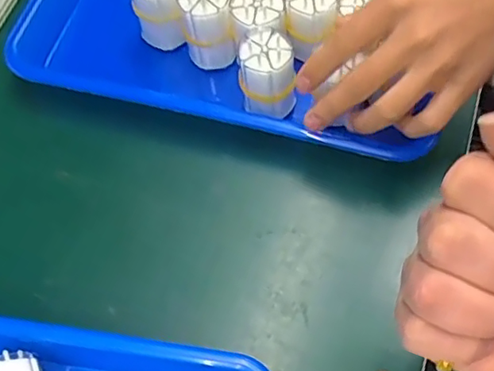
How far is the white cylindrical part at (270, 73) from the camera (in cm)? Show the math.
Edges: (268, 28), (268, 117)
Actual span ≈ 6.3 cm
Span in pixels = 117 - 28 = 89 px
Focal length ≈ 560 px
Depth = focal length × actual span / span in pixels = 560 × 6.3 / 89 = 39.6 cm
